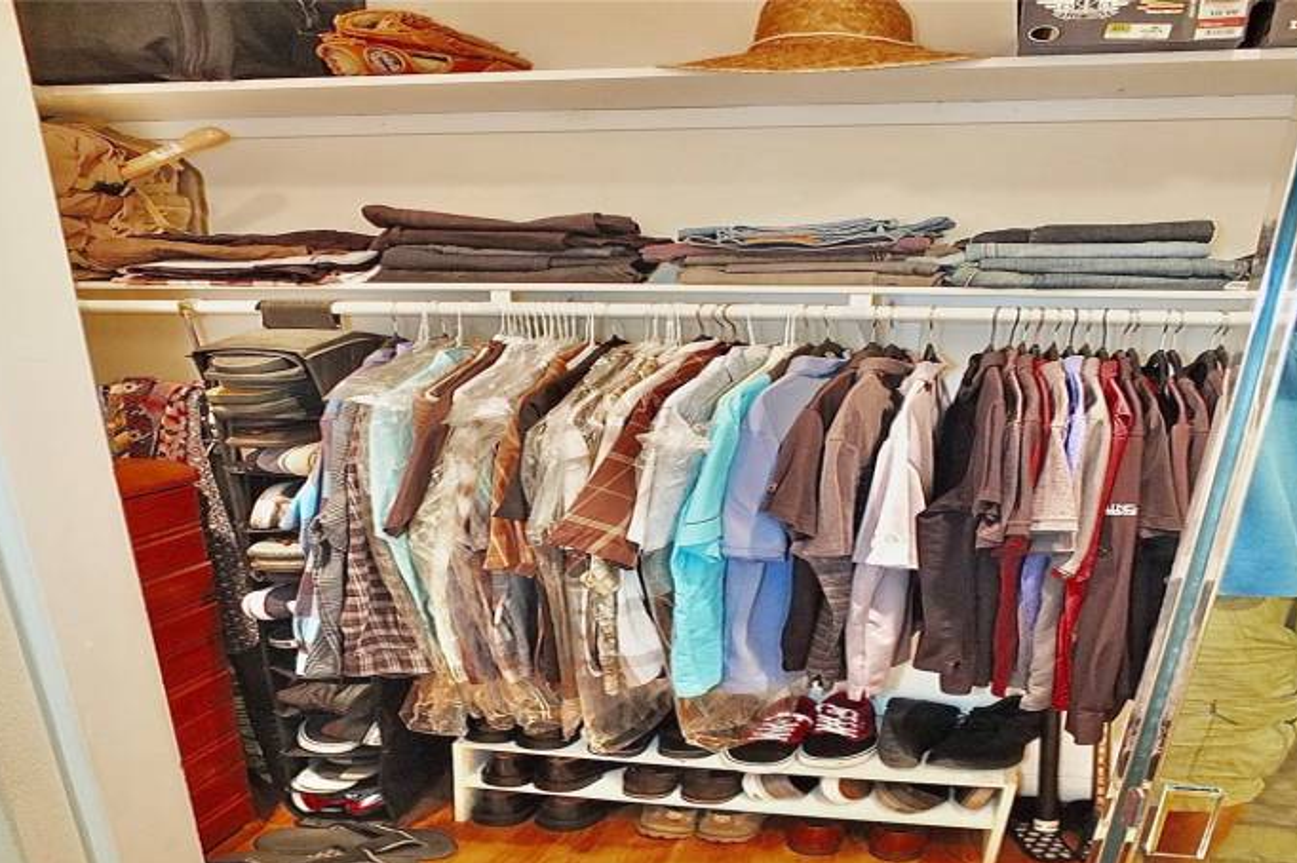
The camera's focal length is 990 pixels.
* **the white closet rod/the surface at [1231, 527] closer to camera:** the surface at [1231, 527]
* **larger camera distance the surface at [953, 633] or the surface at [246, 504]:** the surface at [246, 504]
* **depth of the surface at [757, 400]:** 1.64 meters
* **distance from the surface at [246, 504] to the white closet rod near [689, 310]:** 0.97 meters
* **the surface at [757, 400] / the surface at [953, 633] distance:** 0.50 meters
